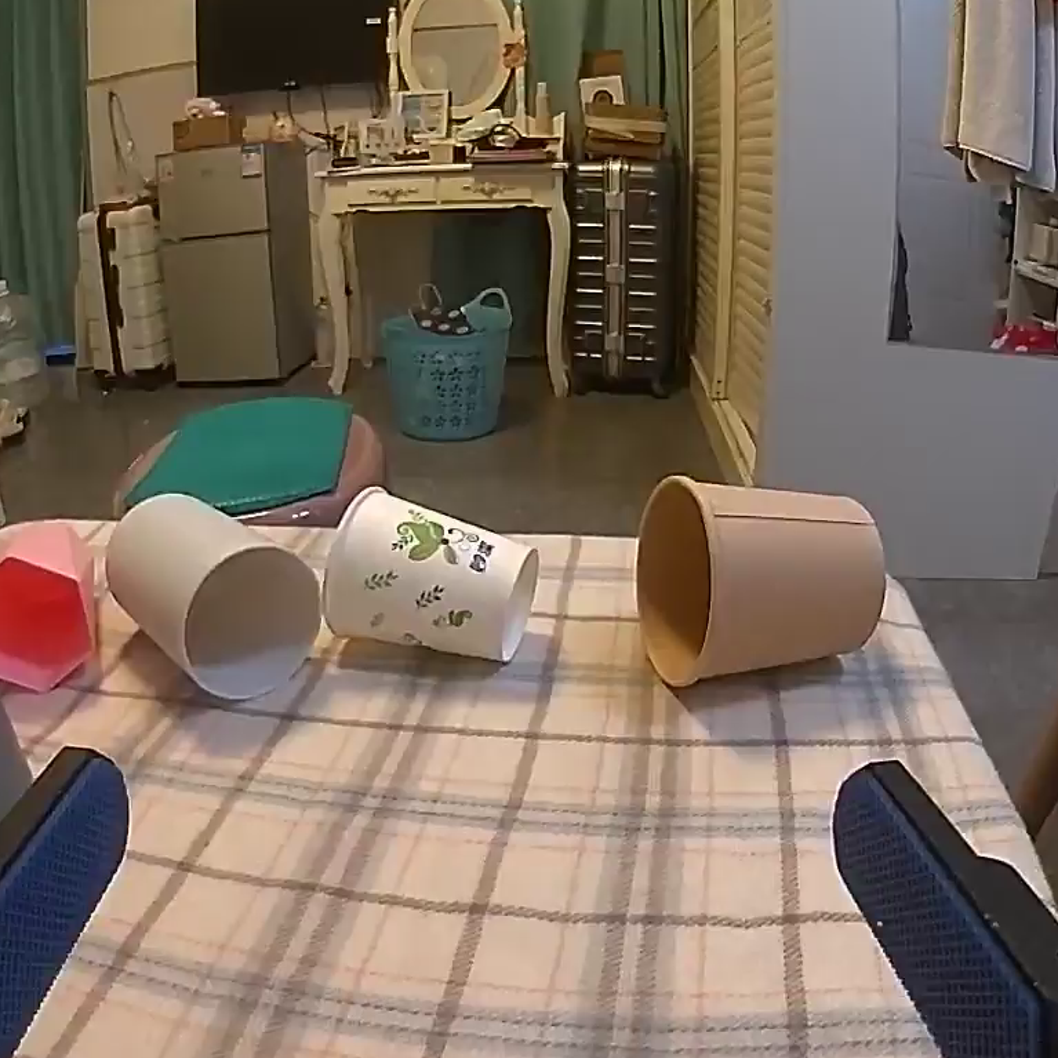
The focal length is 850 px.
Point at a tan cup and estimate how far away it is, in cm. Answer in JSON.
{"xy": [763, 597], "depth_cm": 32.5}
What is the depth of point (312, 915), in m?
0.252
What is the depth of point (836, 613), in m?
0.337
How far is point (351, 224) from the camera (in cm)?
263.9
